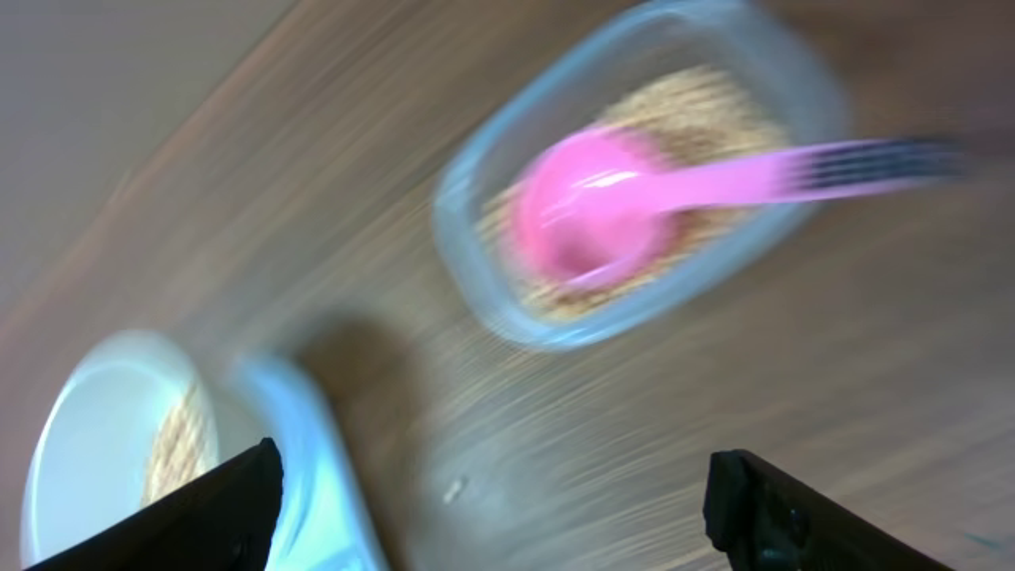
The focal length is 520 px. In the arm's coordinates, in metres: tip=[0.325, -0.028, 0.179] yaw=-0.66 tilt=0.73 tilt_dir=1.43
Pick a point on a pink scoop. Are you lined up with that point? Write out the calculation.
Pink scoop: at (600, 192)
Going straight down, the gripper lands at: (653, 414)
Offset right in the picture ≈ -0.011 m
Offset up in the picture ≈ 0.103 m
Picture right, in the arm's axes = (cos(yaw), sin(yaw)) = (cos(-0.66), sin(-0.66)) = (0.790, -0.613)
Picture up, in the arm's axes = (-sin(yaw), cos(yaw)) = (0.613, 0.790)
Move = offset right * picture right + offset up * picture up = -0.011 * (0.790, -0.613) + 0.103 * (0.613, 0.790) = (0.054, 0.088) m
Target = tip + move = (0.325, -0.028) + (0.054, 0.088) = (0.379, 0.060) m
Length of the move = sqrt(0.054^2 + 0.088^2) = 0.103 m
Lined up (within 0.02 m)? 0.103 >= 0.02, so no
